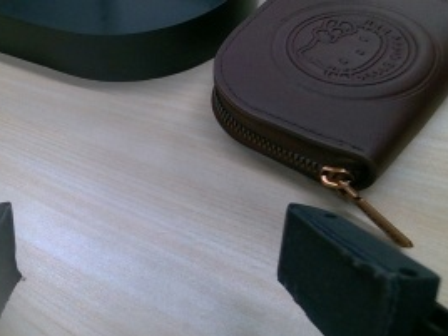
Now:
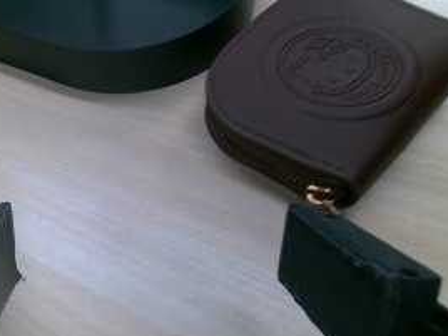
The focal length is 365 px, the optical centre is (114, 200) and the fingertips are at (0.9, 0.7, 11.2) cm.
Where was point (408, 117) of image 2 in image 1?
[426, 95]
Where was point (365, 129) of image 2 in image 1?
[381, 107]
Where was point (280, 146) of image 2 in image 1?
[292, 125]
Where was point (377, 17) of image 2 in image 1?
[388, 0]
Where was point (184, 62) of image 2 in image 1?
[189, 50]
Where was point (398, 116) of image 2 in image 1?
[416, 94]
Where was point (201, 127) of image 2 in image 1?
[208, 113]
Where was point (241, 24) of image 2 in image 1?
[247, 11]
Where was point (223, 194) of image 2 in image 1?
[232, 179]
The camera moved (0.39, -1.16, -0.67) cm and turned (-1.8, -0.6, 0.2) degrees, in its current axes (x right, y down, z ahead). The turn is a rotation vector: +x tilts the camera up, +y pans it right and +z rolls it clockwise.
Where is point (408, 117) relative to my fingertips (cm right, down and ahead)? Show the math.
In image 1: (426, 95)
Lens distortion: small
Without the rotation = (426, 95) rotated by (1.8, 0.6, -0.2) degrees = (435, 80)
Disparity in y = 80 - 117 = -37 px
Pixels from centre = 80 - 200 = -120 px
Depth = (focal length * move down - pixels from centre * move ahead) / disparity = (365 * (-1.16) - (-120) * (-0.67)) / (-37) = (-423.4 - 80.4) / (-37) = -503.8 / (-37) = 13.6 cm
Right of the camera = (x - centre x) * depth / focal length = (408 - 114) * 13.6 / 365 = 11.0 cm
Down from the camera = (y - centre y) * depth / focal length = (117 - 200) * 13.6 / 365 = -3.1 cm
From the fingertips = (right, down, depth) - fingertips = (11.0, -3.1, 13.6) - (0.9, 0.7, 11.2) = (10.1, -3.8, 2.4) cm
Between the fingers? no
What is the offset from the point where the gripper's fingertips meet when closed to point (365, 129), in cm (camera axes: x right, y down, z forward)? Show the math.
In image 1: (381, 107)
Lens distortion: small
Without the rotation = (381, 107) rotated by (1.8, 0.6, -0.2) degrees = (389, 93)
Disparity in y = 93 - 129 = -36 px
Pixels from centre = 93 - 200 = -107 px
Depth = (focal length * move down - pixels from centre * move ahead) / disparity = (365 * (-1.16) - (-107) * (-0.67)) / (-36) = (-423.4 - 71.69) / (-36) = -495.09 / (-36) = 13.8 cm
Right of the camera = (x - centre x) * depth / focal length = (365 - 114) * 13.8 / 365 = 9.5 cm
Down from the camera = (y - centre y) * depth / focal length = (129 - 200) * 13.8 / 365 = -2.7 cm
From the fingertips = (right, down, depth) - fingertips = (9.5, -2.7, 13.8) - (0.9, 0.7, 11.2) = (8.6, -3.4, 2.6) cm
Between the fingers? no
